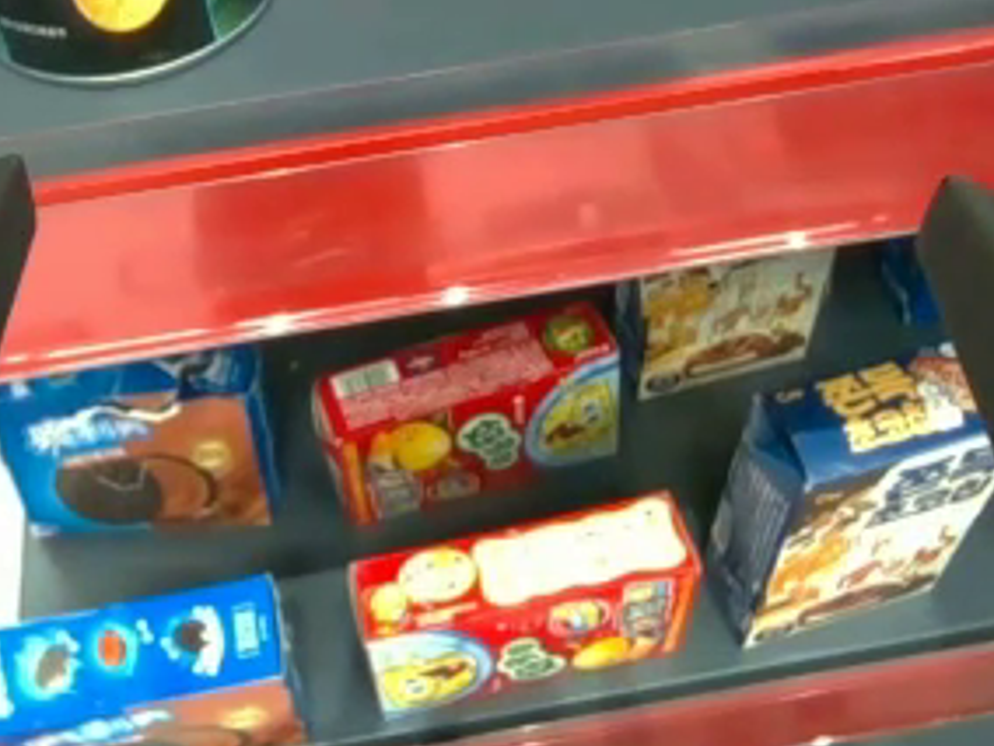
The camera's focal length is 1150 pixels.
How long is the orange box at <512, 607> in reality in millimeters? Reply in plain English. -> Roughly 144 mm at its longest.
